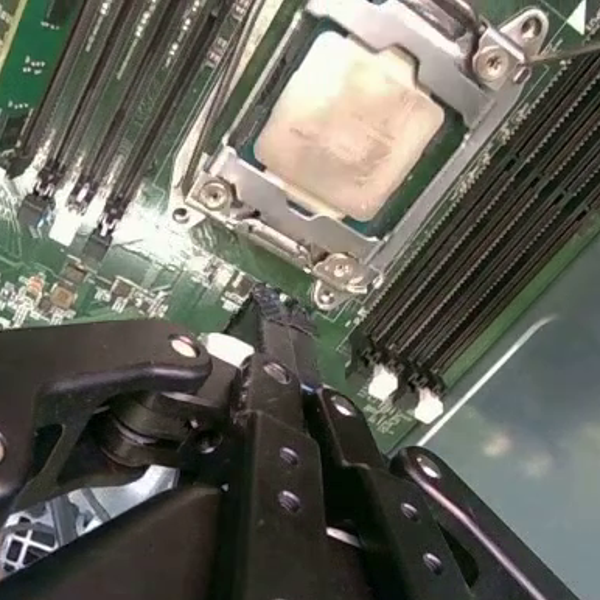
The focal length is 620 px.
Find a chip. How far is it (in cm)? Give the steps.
Pixel: (352, 122)
Opposite edges: (286, 85), (410, 167)
Apparent size = √((410 - 286)² + (167 - 85)²) = 149 px
Actual size ≈ 4.3 cm
Depth = focal length · actual size / apparent size = 620 · 4.3 / 149 = 17.9 cm
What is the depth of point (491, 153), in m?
0.182
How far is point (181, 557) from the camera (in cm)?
7.3
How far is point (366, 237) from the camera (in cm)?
19.2
